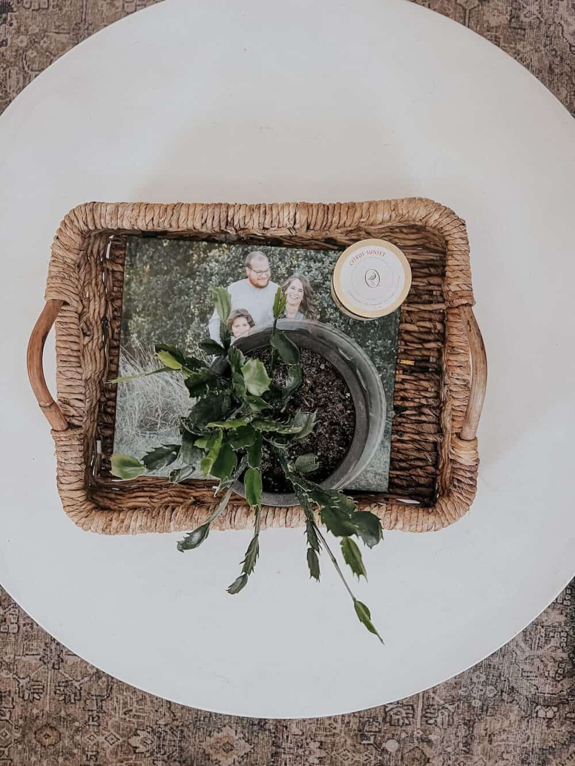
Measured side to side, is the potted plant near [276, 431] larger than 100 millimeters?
yes

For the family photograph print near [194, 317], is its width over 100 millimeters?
yes

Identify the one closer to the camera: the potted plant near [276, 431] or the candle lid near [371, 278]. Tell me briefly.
The potted plant sits closer.

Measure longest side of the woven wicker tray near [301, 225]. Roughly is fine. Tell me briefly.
449 millimeters, roughly.

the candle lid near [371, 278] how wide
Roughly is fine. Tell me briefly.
Just about 78 millimeters.

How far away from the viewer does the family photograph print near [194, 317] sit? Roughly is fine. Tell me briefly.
The family photograph print near [194, 317] sits about 897 millimeters away.

